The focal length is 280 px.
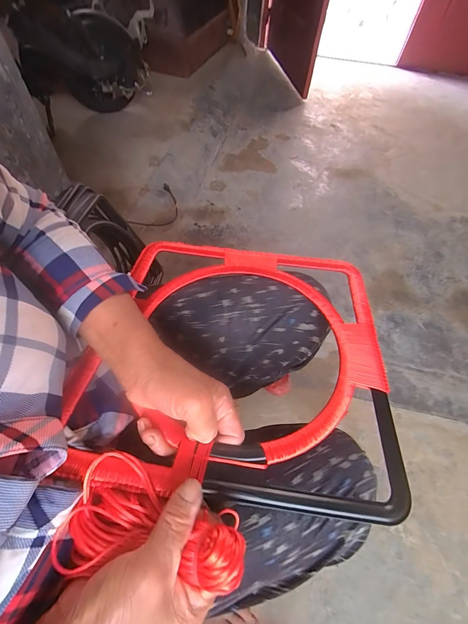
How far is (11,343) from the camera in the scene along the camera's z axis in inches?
7.88

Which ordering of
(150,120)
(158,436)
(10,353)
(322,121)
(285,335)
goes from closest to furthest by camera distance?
(10,353), (158,436), (285,335), (150,120), (322,121)

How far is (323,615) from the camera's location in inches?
19.95

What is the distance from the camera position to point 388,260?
1133mm

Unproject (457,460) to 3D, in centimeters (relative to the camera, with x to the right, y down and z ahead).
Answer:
(53.8, 35.8, 66.7)

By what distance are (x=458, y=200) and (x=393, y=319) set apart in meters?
0.867

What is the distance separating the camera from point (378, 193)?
136.5 centimetres

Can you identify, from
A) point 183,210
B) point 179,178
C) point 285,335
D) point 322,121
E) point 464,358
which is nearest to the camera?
point 285,335

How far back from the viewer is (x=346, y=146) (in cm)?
170.2

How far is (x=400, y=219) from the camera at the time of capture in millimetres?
1292

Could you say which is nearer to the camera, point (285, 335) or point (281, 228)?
point (285, 335)

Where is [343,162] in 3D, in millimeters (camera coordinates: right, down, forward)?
(646, -878, 1630)

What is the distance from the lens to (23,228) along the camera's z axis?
0.918ft

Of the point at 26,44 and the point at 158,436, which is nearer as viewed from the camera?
the point at 158,436

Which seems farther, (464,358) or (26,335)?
(464,358)

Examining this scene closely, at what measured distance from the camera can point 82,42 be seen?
1269mm

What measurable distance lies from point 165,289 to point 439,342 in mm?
954

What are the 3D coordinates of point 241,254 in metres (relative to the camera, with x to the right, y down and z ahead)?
(0.012, -0.090, 0.435)

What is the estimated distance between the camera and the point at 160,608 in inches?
6.82

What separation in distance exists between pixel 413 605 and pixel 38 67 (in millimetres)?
2305

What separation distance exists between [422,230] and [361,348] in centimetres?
122.1

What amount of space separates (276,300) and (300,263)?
0.292 ft

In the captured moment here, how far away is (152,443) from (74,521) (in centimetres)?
7.4
